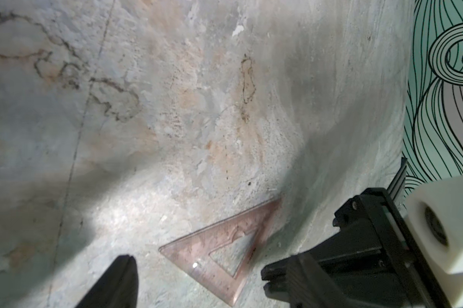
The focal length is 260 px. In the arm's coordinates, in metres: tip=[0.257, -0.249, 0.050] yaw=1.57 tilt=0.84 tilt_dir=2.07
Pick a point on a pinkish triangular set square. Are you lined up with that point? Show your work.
Pinkish triangular set square: at (200, 269)
Where the gripper would land if lowered straight down: (152, 224)
Gap right in the picture ≈ 0.034 m
Gap up in the picture ≈ -0.039 m
Picture right, in the arm's axes = (cos(yaw), sin(yaw)) = (cos(1.57), sin(1.57)) = (0.001, 1.000)
Picture up, in the arm's axes = (-sin(yaw), cos(yaw)) = (-1.000, 0.001)
Move = gap right × picture right + gap up × picture up = 0.034 × (0.001, 1.000) + (-0.039) × (-1.000, 0.001) = (0.039, 0.034) m
Goal = tip + move = (0.257, -0.249) + (0.039, 0.034) = (0.296, -0.215) m
Length of the move = √(0.039² + 0.034²) = 0.052 m
Lined up (within 0.02 m)? 0.052 ≥ 0.02, so no
